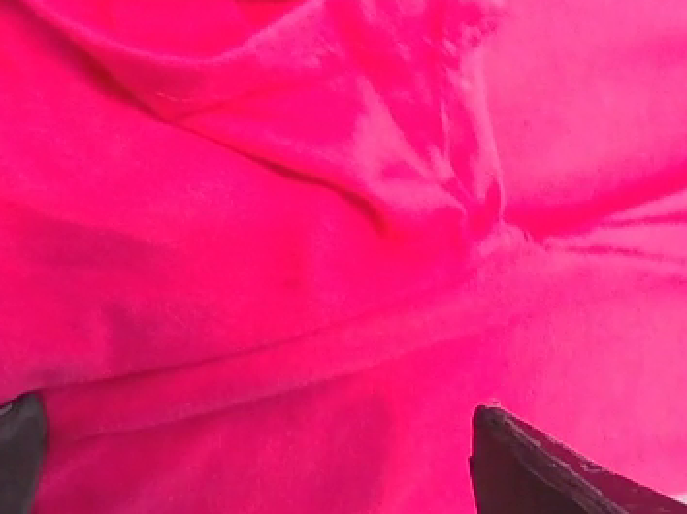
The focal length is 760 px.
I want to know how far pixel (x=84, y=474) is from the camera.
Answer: 14.8 cm
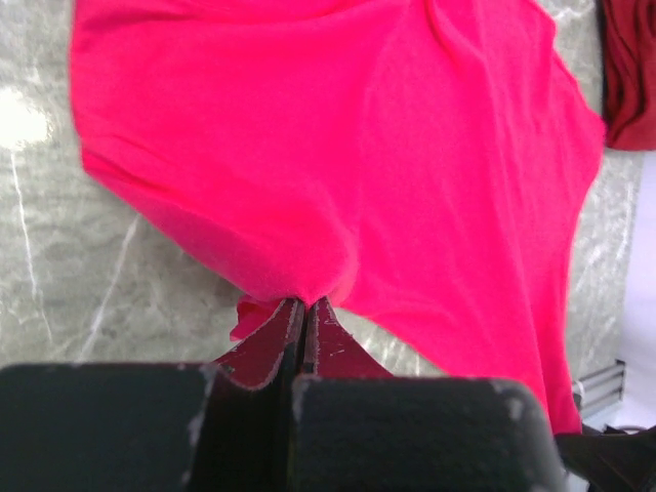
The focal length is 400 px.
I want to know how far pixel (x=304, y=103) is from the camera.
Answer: 26.8 cm
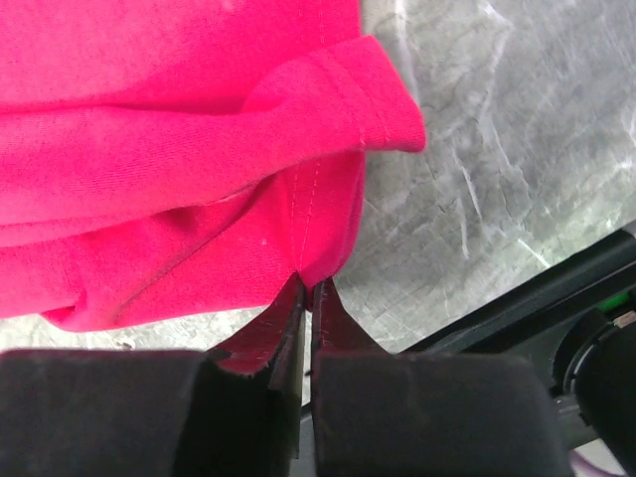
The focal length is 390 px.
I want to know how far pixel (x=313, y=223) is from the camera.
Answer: 13.4 cm
